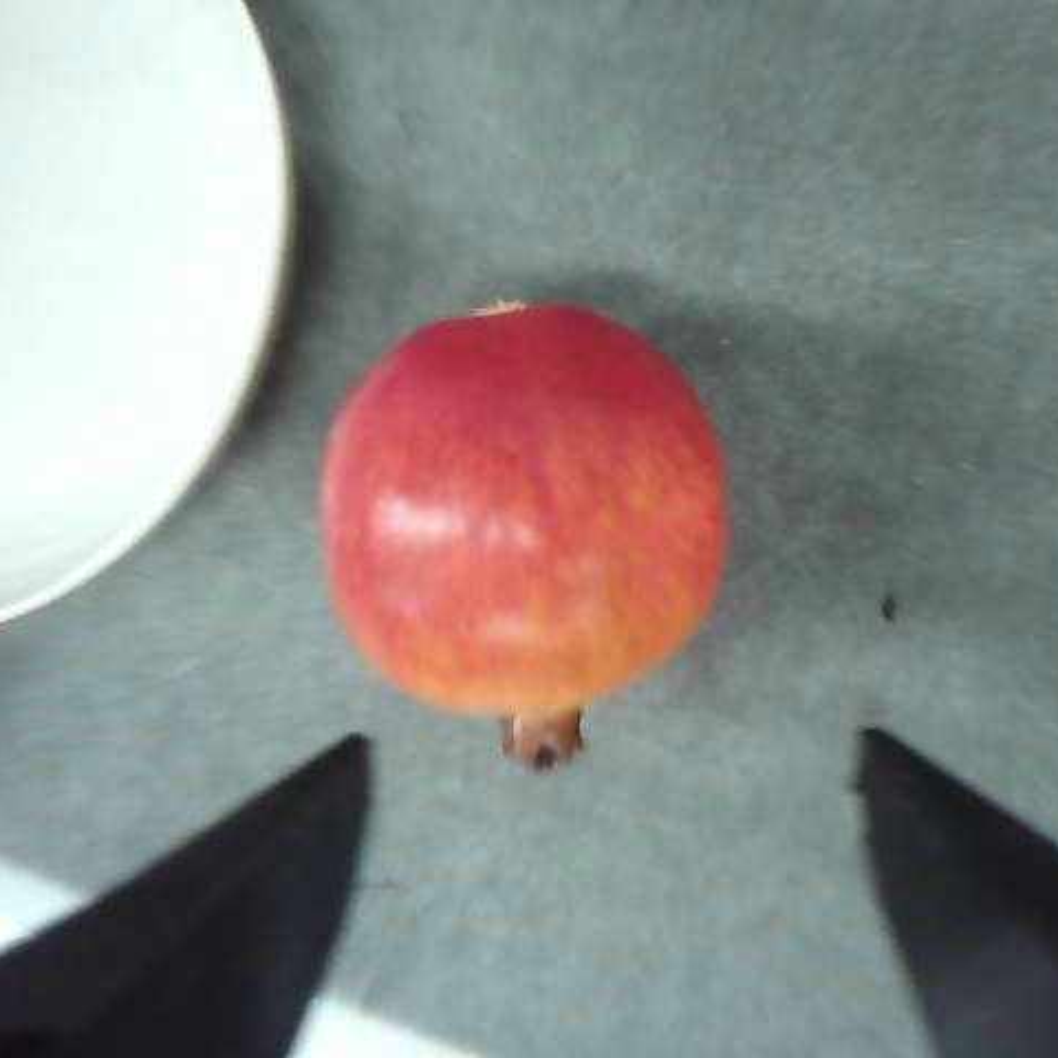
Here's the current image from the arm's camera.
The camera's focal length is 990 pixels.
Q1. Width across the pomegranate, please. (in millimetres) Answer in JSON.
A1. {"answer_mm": 77}

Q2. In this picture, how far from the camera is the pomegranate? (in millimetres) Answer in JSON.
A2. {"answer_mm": 158}

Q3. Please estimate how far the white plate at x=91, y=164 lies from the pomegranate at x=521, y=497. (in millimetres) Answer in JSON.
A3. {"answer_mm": 186}

